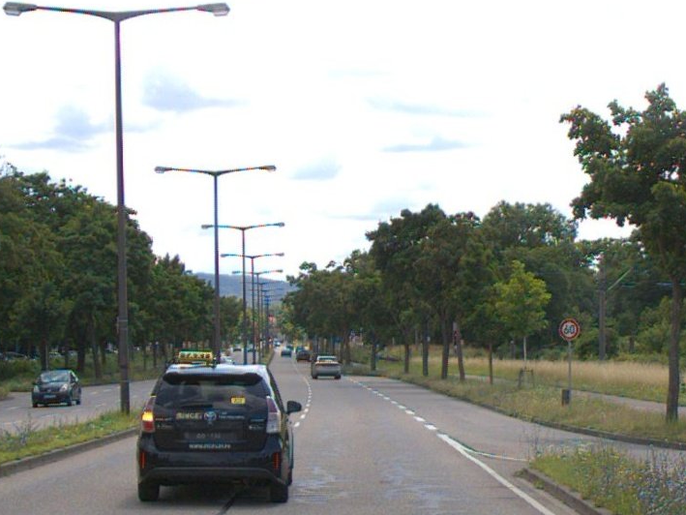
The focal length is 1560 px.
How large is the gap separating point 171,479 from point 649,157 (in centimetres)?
2457

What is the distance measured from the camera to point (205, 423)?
16.8 m

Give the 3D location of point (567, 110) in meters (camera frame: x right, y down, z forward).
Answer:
(5.70, -3.53, 39.67)

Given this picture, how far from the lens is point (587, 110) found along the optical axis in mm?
40009

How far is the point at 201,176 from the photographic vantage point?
7363cm

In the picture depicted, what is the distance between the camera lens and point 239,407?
55.8 ft

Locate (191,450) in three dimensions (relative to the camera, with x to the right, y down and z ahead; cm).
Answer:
(-163, 198, 1678)

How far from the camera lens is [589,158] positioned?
3853 centimetres

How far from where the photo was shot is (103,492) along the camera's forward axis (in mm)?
20092

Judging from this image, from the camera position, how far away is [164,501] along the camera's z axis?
18531mm

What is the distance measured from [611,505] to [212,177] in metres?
58.3

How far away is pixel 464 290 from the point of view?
7467cm

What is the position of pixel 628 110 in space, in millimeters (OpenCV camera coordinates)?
(7443, -3624, 40778)

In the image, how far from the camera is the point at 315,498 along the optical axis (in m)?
19.3
